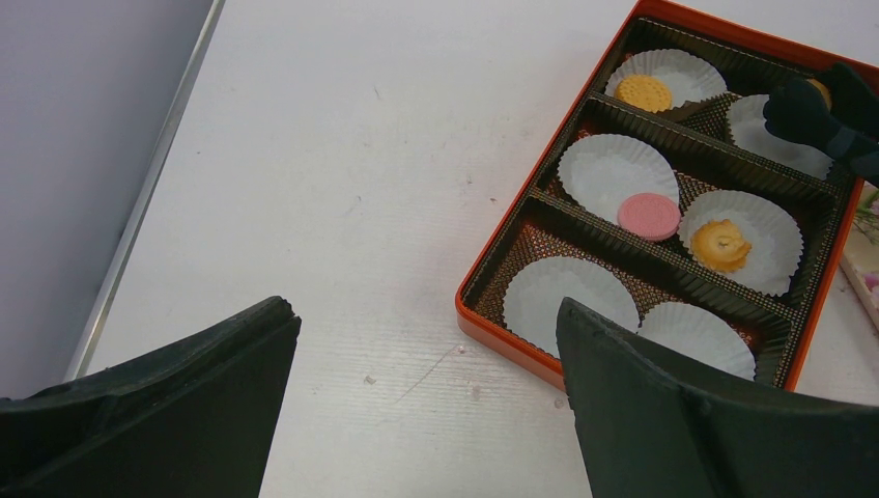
- In image coordinates, must the orange-yellow cookie at pixel 642,90 move up or down to reach the pink round cookie at pixel 648,215?
= down
- Is the pink round cookie at pixel 648,215 positioned right of where the gripper is? Reply YES or NO.
= YES
- Assuming the orange-yellow cookie at pixel 642,90 stays put, should the orange box at pixel 547,227 be carried down or up in the picture to reach it?
= up
- On which side of the orange box at pixel 547,227 does the gripper appear in the picture, right or left?
= left
- Is the gripper positioned left of the orange-yellow cookie at pixel 642,90? Reply YES or NO.
= YES
